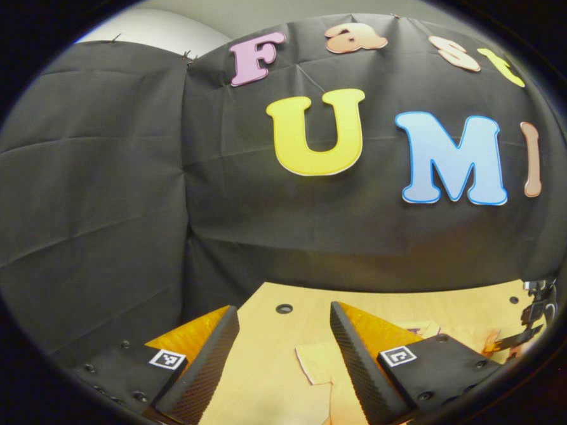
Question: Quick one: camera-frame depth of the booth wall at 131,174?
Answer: Around 24.6in

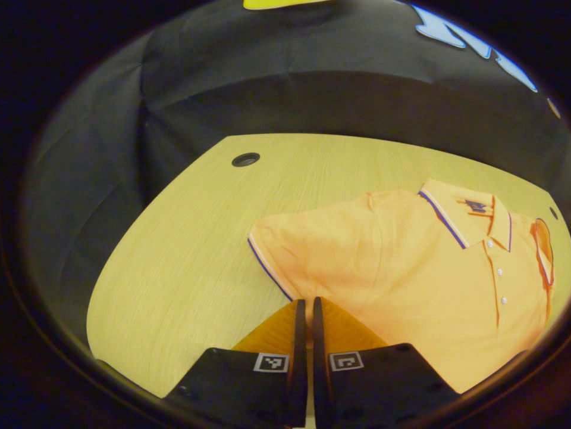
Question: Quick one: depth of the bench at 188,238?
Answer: Around 9.4in

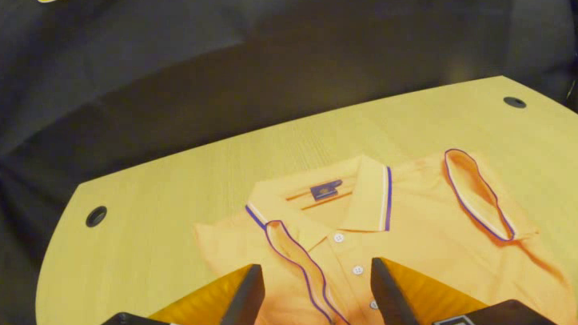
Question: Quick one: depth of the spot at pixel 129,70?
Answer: Around 15.2in

